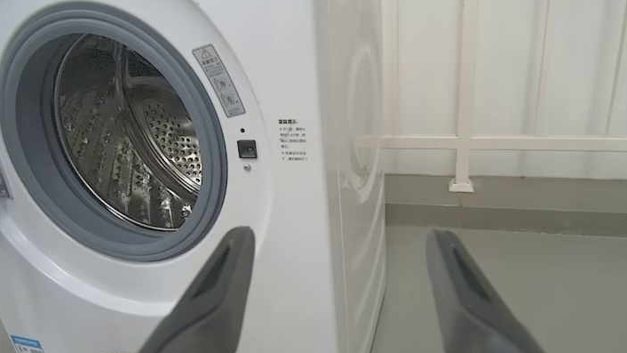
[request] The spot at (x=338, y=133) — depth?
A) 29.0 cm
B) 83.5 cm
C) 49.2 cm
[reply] C)
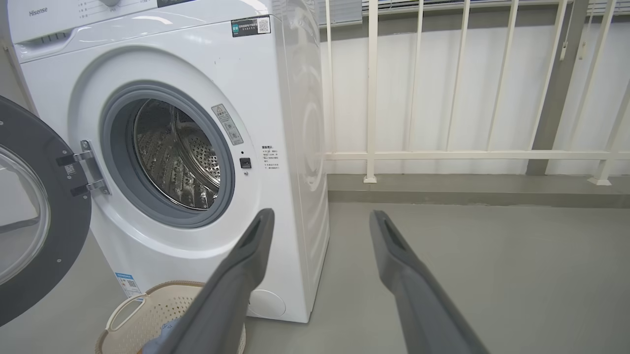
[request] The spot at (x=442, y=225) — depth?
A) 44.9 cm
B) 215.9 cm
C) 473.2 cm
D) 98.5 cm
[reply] D)
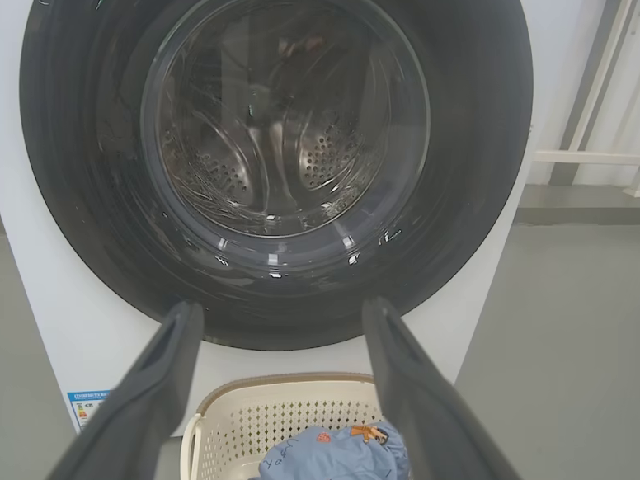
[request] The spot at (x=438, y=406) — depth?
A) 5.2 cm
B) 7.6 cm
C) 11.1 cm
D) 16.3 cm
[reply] B)
